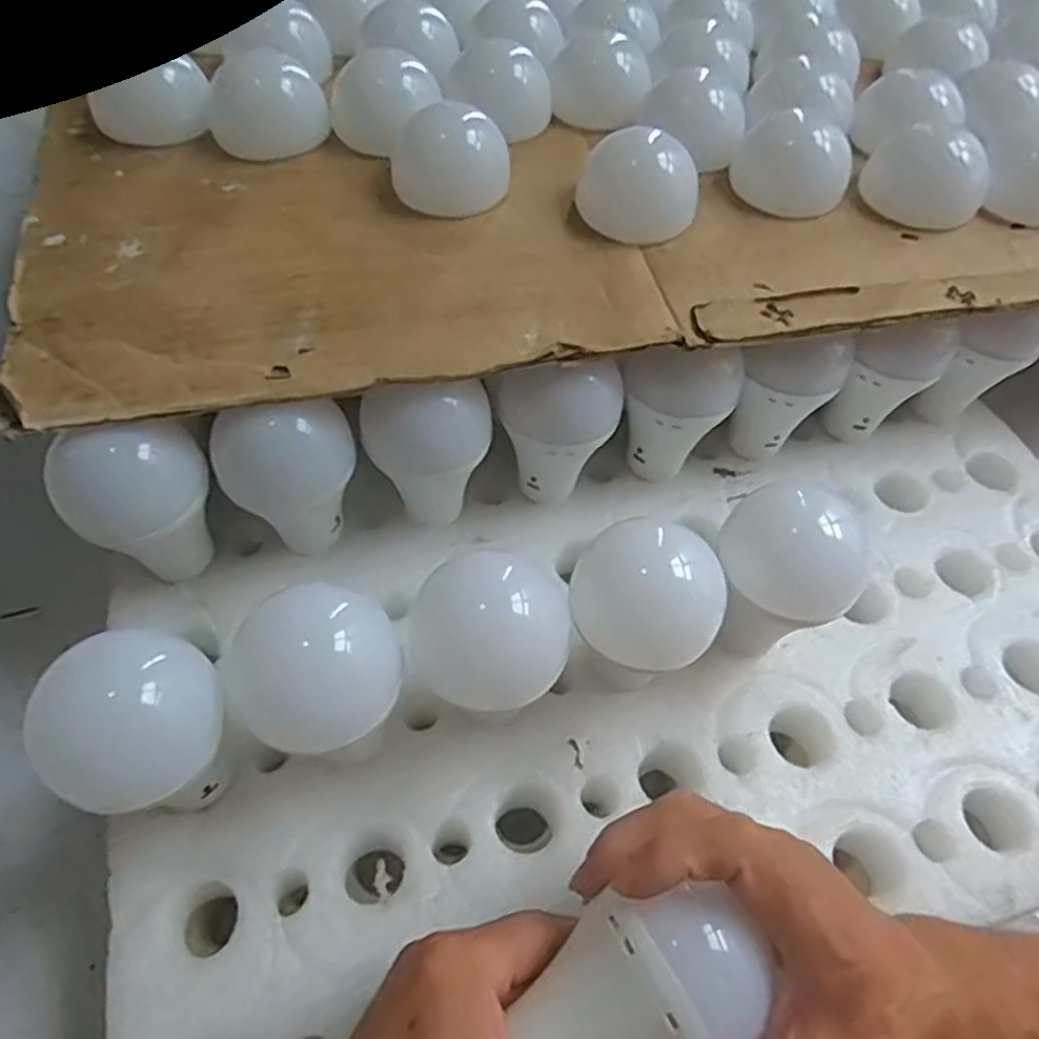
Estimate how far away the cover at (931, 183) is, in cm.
43.8
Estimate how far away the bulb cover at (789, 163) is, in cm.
43.8
